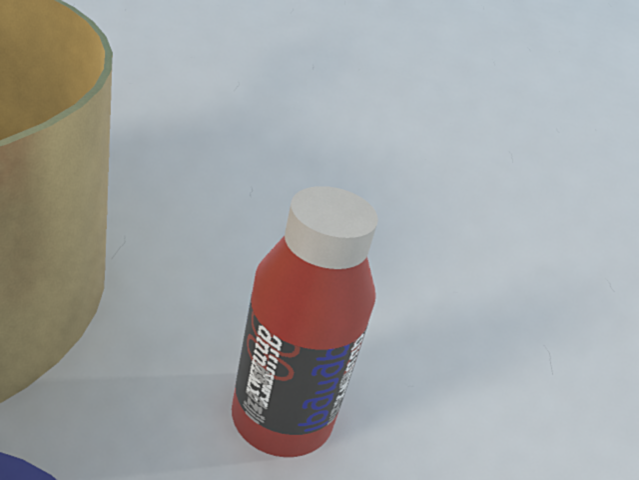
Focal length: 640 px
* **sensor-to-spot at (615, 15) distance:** 105 cm
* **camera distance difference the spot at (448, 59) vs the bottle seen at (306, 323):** 49 cm
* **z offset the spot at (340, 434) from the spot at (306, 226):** 7 cm
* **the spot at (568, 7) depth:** 103 cm
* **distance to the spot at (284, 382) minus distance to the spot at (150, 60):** -31 cm
